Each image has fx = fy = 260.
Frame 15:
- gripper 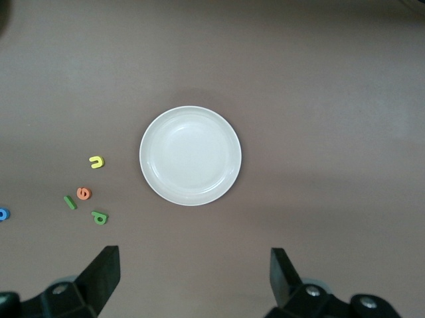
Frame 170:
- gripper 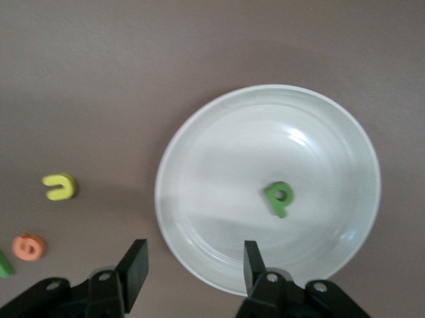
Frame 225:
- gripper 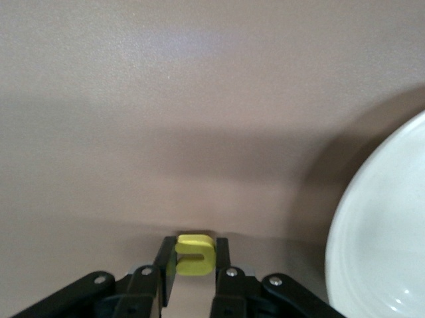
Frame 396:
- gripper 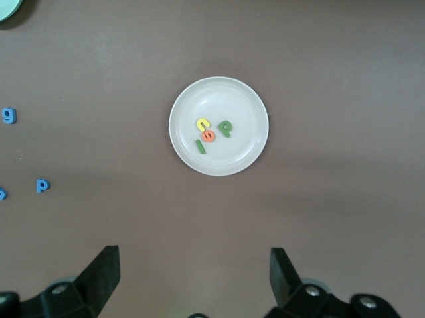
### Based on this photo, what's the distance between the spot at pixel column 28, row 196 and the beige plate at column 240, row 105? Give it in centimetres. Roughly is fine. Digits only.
54

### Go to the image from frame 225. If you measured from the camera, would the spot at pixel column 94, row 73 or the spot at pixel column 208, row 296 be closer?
spot at pixel column 94, row 73

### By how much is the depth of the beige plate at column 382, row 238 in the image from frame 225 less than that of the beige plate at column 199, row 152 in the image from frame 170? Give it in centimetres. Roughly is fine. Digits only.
7

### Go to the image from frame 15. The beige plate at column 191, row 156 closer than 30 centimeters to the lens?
no

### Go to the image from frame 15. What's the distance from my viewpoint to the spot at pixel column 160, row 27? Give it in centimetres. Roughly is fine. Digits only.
49

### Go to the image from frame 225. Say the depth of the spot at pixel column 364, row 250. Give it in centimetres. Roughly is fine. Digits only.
16

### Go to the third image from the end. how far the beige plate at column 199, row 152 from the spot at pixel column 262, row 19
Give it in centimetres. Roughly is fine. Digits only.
13

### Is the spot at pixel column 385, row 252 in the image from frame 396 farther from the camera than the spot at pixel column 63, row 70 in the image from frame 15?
yes

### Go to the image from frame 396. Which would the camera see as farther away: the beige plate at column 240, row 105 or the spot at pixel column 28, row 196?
spot at pixel column 28, row 196

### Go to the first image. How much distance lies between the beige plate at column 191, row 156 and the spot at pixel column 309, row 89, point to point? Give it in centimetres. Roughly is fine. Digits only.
27

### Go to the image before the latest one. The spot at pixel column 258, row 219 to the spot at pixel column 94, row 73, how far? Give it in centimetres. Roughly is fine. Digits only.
13

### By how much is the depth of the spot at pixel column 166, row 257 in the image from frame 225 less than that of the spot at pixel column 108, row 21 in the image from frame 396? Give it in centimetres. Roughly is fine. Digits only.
37

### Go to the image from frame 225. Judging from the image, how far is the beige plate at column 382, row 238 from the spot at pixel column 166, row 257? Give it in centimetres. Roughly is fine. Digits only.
13

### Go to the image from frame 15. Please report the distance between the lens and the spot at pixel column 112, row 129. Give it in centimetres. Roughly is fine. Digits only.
52

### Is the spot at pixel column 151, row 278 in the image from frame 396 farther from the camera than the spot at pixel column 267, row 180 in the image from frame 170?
yes

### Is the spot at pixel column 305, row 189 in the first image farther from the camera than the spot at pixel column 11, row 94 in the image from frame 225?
yes

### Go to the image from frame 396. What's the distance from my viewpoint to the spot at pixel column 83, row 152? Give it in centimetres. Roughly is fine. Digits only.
57

